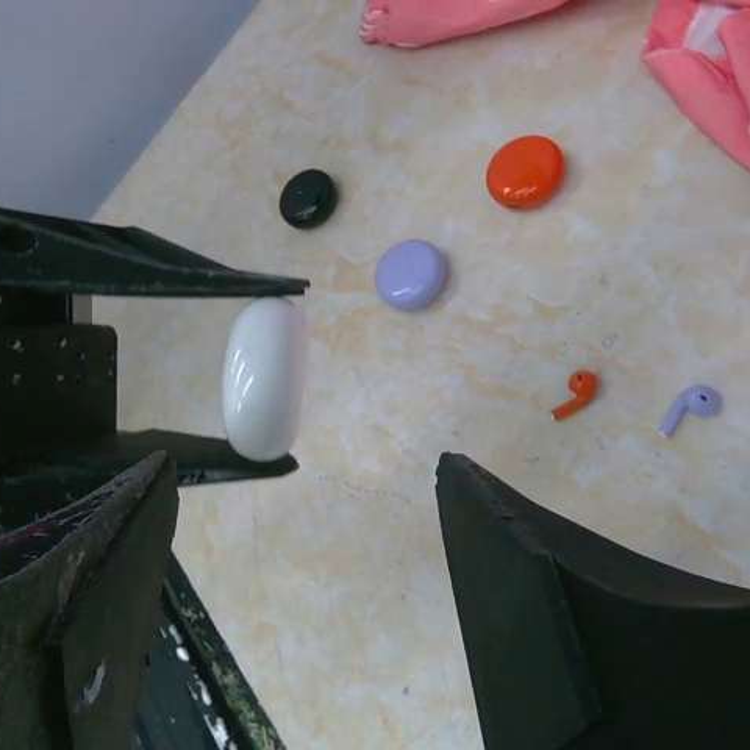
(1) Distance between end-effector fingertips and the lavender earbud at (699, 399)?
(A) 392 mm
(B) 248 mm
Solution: B
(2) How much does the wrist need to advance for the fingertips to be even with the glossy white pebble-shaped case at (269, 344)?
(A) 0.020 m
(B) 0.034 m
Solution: B
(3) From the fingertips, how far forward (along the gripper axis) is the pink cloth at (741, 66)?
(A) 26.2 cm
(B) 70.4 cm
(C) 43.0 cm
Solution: A
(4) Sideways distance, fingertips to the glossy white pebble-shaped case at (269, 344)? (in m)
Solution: 0.012 m left
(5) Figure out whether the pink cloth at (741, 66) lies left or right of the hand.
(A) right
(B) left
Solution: A
